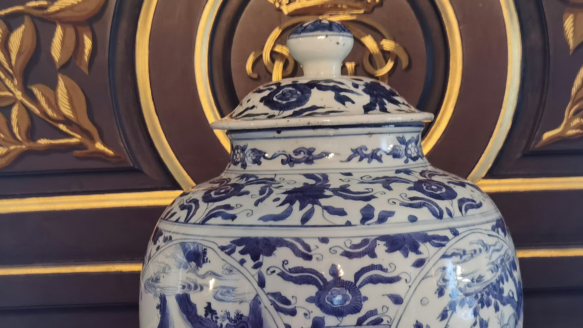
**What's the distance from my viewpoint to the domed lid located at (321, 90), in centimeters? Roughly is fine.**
80 cm

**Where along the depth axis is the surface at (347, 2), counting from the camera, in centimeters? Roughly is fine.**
108 cm

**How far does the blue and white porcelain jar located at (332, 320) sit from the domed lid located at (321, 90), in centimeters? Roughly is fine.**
19 cm

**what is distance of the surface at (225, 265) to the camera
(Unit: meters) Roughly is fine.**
0.75 m

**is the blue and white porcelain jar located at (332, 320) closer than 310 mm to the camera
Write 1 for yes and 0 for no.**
0

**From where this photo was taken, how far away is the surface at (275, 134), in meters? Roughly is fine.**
0.80 m

